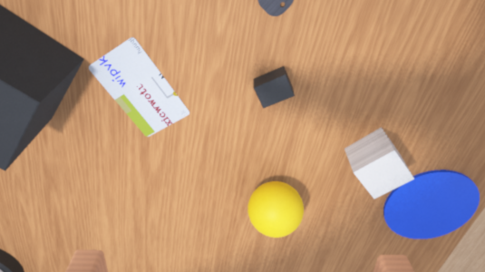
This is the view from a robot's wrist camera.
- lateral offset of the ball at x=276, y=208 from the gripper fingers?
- 3.9 cm right.
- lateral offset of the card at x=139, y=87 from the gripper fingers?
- 8.9 cm left.
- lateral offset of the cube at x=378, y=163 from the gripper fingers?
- 12.7 cm right.
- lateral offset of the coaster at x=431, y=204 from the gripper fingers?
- 21.2 cm right.
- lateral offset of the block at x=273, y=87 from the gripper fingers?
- 3.2 cm right.
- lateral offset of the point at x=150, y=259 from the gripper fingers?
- 10.7 cm left.
